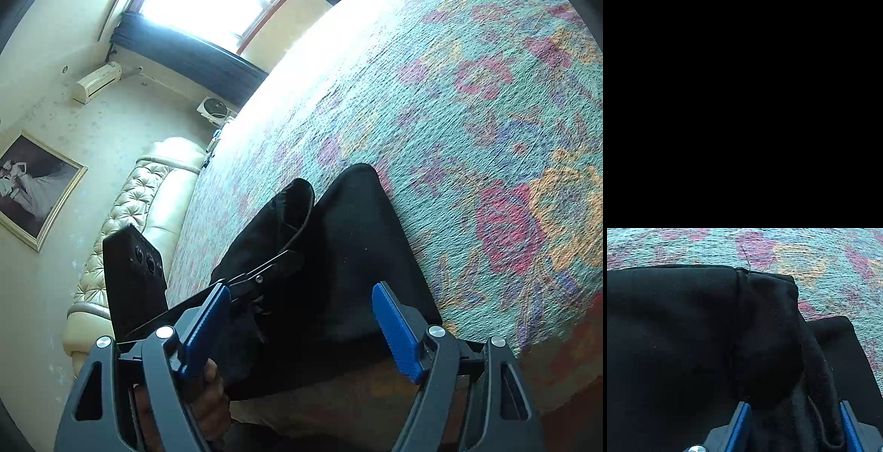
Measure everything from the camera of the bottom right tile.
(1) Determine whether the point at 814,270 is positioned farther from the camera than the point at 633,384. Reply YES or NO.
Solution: YES
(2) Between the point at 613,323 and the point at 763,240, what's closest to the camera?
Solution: the point at 613,323
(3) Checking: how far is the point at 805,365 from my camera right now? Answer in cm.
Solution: 15.3 cm
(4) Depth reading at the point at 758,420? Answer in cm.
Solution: 15.0 cm
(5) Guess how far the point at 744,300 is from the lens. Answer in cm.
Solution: 16.4 cm
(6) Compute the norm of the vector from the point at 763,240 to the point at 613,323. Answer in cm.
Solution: 20.9 cm
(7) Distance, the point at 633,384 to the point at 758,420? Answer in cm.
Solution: 8.9 cm
